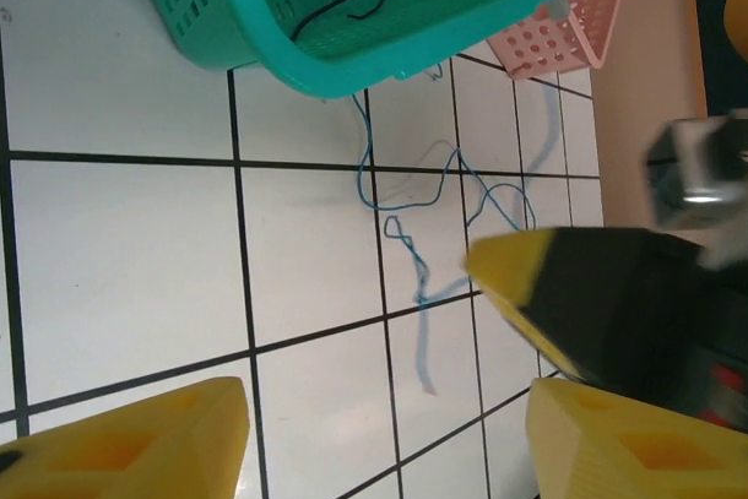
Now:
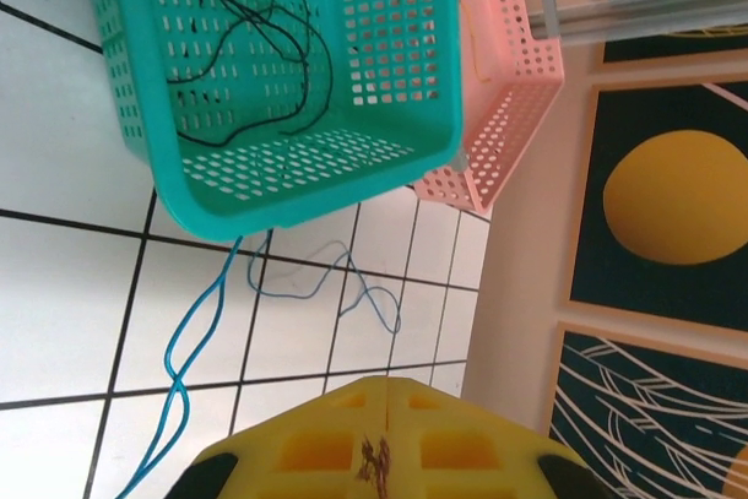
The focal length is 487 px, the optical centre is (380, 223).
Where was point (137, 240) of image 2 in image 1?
[230, 169]
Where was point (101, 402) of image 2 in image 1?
[246, 360]
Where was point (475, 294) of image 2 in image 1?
[597, 182]
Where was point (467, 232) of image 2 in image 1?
[572, 113]
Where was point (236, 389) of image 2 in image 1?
[382, 324]
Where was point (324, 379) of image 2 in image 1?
[470, 299]
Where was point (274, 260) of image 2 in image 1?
[382, 172]
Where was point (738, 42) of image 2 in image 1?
out of view
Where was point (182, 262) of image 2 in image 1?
[285, 188]
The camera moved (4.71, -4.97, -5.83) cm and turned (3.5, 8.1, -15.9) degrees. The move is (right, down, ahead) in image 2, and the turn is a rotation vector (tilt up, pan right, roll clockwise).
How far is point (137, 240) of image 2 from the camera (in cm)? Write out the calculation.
In image 1: (230, 169)
Lens distortion: small
Corrected for the turn = (230, 169) rotated by (-3.5, -8.1, 15.9) degrees = (171, 146)
Parallax in y = 146 − 240 = -94 px
Pixels from centre = 146 − 223 = -77 px
Depth = (focal length × move down − pixels from centre × move ahead) ÷ parallax = (487 × (-4.97) − (-77) × (-5.83)) ÷ (-94) = (-2420.39 − 448.91) ÷ (-94) = -2869.3 ÷ (-94) = 30.5 cm
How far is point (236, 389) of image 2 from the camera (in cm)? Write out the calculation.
In image 1: (382, 324)
Lens distortion: small
Corrected for the turn = (382, 324) rotated by (-3.5, -8.1, 15.9) degrees = (280, 344)
Parallax in y = 344 − 389 = -45 px
Pixels from centre = 344 − 223 = 121 px
Depth = (focal length × move down − pixels from centre × move ahead) ÷ parallax = (487 × (-4.97) − 121 × (-5.83)) ÷ (-45) = (-2420.39 − (-705.43)) ÷ (-45) = -1714.96 ÷ (-45) = 38.1 cm
